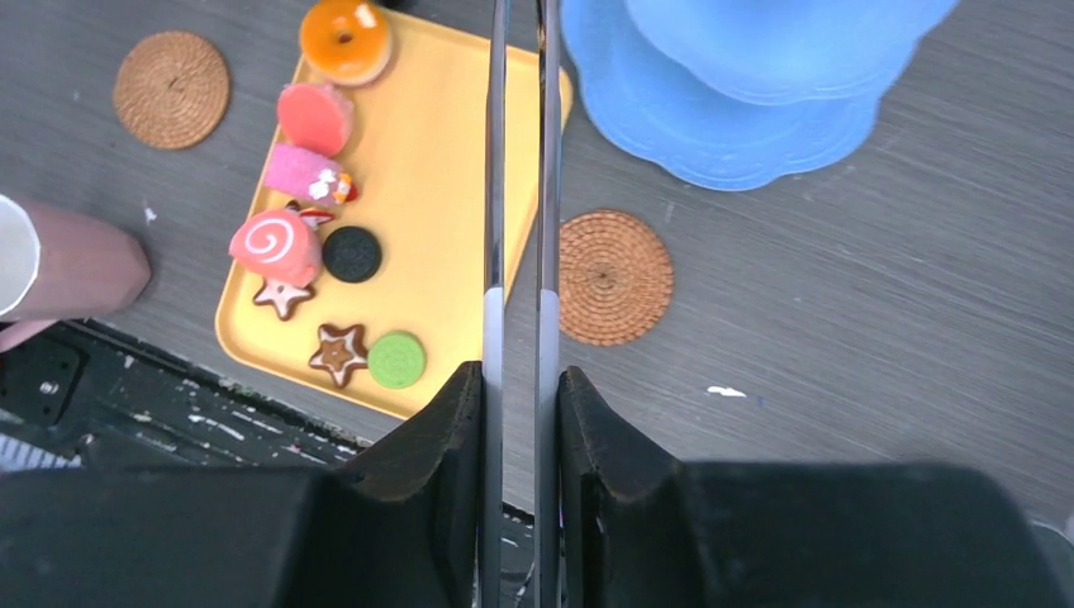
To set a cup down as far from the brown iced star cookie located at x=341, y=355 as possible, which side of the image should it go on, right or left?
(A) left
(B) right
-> B
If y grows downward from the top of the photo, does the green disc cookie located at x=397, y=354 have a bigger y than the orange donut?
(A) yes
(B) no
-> A
